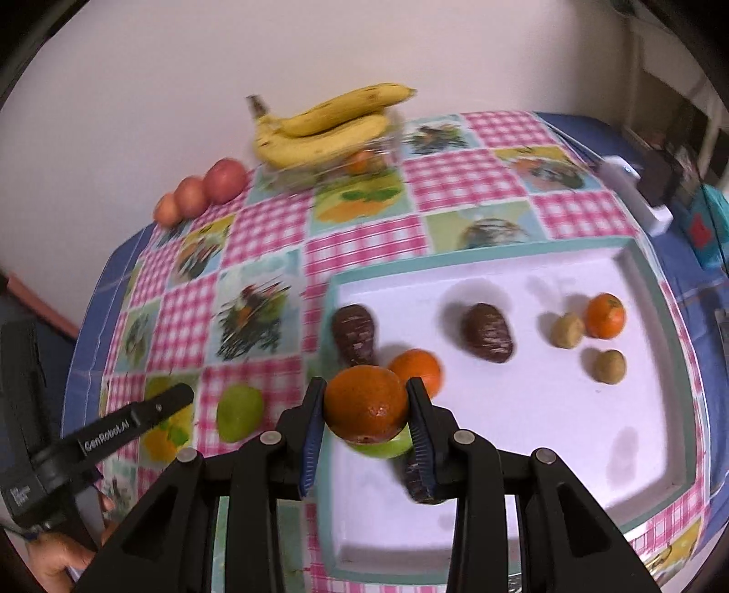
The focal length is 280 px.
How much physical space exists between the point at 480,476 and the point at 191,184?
21.37 inches

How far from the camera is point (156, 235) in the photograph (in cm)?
47.5

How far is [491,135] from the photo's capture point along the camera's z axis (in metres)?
0.321

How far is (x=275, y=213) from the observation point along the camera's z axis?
344 mm

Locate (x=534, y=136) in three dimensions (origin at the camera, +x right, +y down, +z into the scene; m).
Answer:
(0.259, -0.266, 0.299)

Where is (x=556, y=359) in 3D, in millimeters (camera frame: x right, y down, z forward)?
(147, 35, 174)

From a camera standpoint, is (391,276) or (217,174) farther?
(217,174)

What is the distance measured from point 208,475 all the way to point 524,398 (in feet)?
0.636

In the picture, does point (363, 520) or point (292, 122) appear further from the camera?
point (292, 122)

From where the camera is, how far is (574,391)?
0.520ft

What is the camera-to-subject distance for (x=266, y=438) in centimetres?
8.6

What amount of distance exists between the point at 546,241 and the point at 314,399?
21.1 centimetres

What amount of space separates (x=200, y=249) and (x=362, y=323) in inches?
12.26

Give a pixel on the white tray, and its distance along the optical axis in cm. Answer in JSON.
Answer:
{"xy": [538, 278], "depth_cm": 20.7}

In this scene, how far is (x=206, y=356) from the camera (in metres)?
0.272

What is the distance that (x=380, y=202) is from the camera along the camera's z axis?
0.293 meters

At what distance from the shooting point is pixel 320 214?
1.017 ft

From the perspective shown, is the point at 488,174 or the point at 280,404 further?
the point at 488,174
